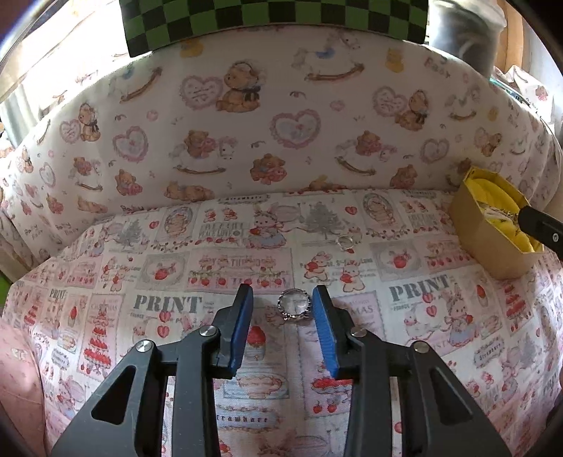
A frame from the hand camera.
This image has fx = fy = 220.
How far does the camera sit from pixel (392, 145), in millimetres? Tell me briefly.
Depth: 155 mm.

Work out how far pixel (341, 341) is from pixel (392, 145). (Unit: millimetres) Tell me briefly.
Approximately 160 mm.

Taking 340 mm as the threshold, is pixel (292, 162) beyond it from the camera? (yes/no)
No.

